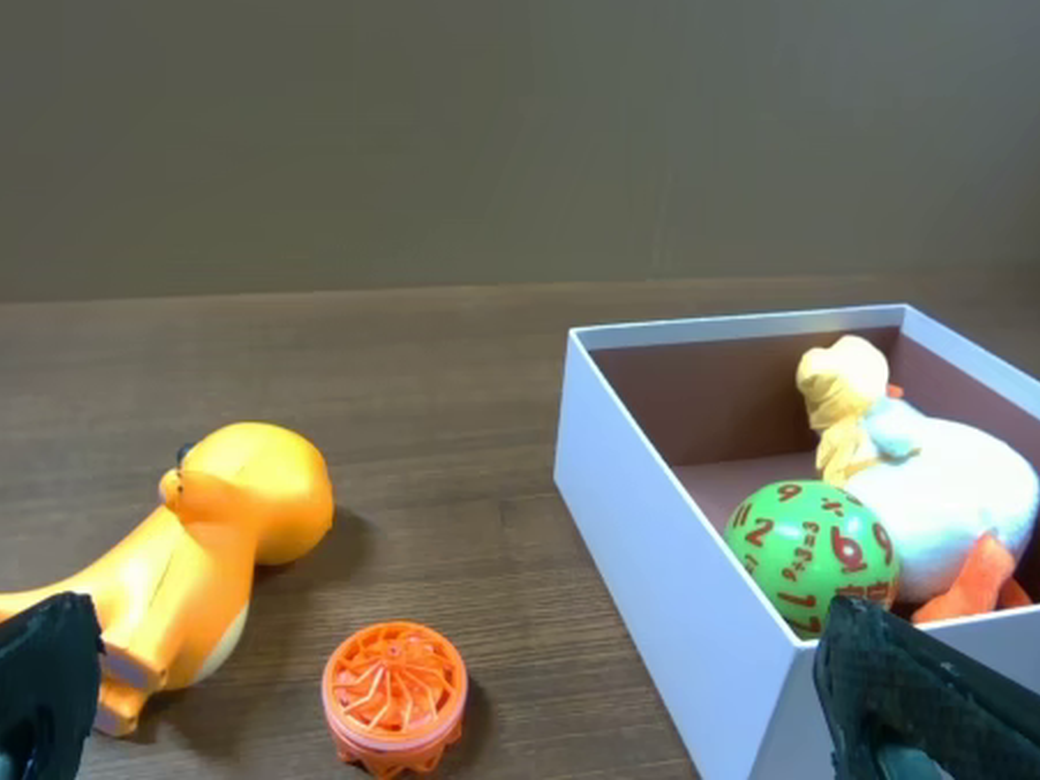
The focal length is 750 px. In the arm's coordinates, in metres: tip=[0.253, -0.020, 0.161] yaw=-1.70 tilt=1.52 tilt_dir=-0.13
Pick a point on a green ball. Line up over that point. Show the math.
Green ball: pixel (808, 538)
Spot straight below the gripper: below the picture
Error right in the picture: about 0.133 m
Error up in the picture: about 0.147 m
Picture right, in the arm's axes = (cos(yaw), sin(yaw)) = (cos(-1.70), sin(-1.70)) = (-0.129, -0.992)
Picture up, in the arm's axes = (-sin(yaw), cos(yaw)) = (0.992, -0.129)
Move = error right * picture right + error up * picture up = 0.133 * (-0.129, -0.992) + 0.147 * (0.992, -0.129) = (0.129, -0.151) m
New position = tip + move = (0.253, -0.020) + (0.129, -0.151) = (0.382, -0.171) m
Distance to move = sqrt(0.129^2 + (-0.151)^2) = 0.199 m
Lined up before moving (within 0.02 m)? 0.199 >= 0.02, so no
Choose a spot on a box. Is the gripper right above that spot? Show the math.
Box: pixel (683, 430)
Spot straight below the gripper: below the picture
Error right in the picture: about 0.123 m
Error up in the picture: about 0.271 m
Picture right, in the arm's axes = (cos(yaw), sin(yaw)) = (cos(-1.70), sin(-1.70)) = (-0.129, -0.992)
Picture up, in the arm's axes = (-sin(yaw), cos(yaw)) = (0.992, -0.129)
Move = error right * picture right + error up * picture up = 0.123 * (-0.129, -0.992) + 0.271 * (0.992, -0.129) = (0.253, -0.157) m
New position = tip + move = (0.253, -0.020) + (0.253, -0.157) = (0.506, -0.177) m
Distance to move = sqrt(0.253^2 + (-0.157)^2) = 0.298 m
Lined up (within 0.02 m)? 0.298 >= 0.02, so no
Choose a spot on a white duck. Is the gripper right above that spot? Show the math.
White duck: pixel (939, 478)
Spot straight below the gripper: below the picture
Error right in the picture: about 0.200 m
Error up in the picture: about 0.178 m
Picture right, in the arm's axes = (cos(yaw), sin(yaw)) = (cos(-1.70), sin(-1.70)) = (-0.129, -0.992)
Picture up, in the arm's axes = (-sin(yaw), cos(yaw)) = (0.992, -0.129)
Move = error right * picture right + error up * picture up = 0.200 * (-0.129, -0.992) + 0.178 * (0.992, -0.129) = (0.151, -0.221) m
New position = tip + move = (0.253, -0.020) + (0.151, -0.221) = (0.404, -0.241) m
Distance to move = sqrt(0.151^2 + (-0.221)^2) = 0.268 m
Lined up (within 0.02 m)? 0.268 >= 0.02, so no
